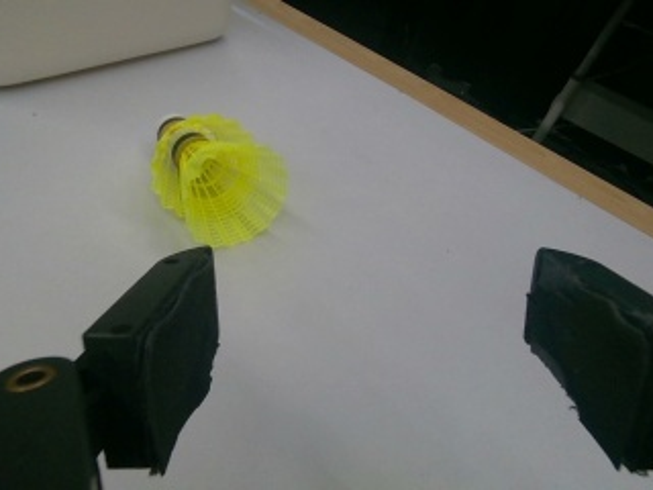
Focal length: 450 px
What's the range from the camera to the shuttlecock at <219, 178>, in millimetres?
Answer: The shuttlecock at <219, 178> sits about 281 millimetres away.
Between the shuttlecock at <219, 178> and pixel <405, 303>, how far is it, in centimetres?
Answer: They're about 13.9 centimetres apart.
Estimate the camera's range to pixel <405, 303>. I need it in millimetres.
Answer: Close to 263 millimetres.
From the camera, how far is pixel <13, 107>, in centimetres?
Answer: Estimated at 30.6 centimetres.
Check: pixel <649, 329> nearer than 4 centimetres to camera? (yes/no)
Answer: no
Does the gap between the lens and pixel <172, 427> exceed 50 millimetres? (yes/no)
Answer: yes
